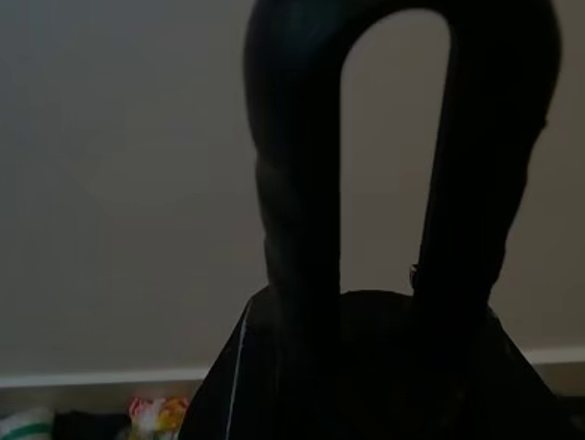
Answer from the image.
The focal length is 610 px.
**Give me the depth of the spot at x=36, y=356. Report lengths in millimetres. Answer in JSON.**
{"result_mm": 896}

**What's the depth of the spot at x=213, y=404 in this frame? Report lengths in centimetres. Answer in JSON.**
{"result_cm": 7.0}

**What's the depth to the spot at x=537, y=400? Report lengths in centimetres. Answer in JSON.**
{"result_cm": 6.8}

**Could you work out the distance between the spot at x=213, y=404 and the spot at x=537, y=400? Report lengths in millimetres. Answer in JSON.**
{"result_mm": 36}

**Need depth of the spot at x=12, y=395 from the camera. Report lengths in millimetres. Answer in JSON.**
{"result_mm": 947}

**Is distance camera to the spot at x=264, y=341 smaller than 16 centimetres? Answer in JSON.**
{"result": true}

